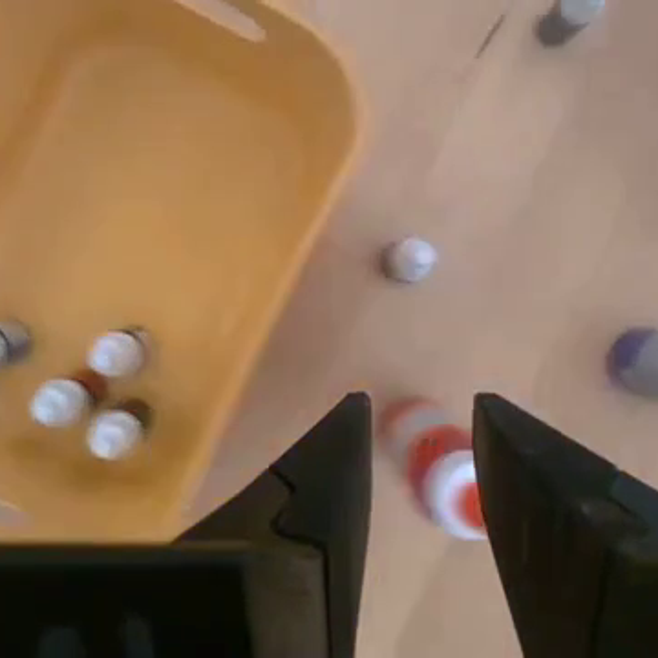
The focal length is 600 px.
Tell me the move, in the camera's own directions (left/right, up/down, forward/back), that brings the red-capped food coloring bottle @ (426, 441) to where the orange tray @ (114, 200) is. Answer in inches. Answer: 5.2 to the left, 3.9 up and 1.4 forward
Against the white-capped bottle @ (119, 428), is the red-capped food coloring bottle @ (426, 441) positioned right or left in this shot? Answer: right
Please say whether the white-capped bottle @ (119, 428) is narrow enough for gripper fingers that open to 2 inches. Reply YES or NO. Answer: YES
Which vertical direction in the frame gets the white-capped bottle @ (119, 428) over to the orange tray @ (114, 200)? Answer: up
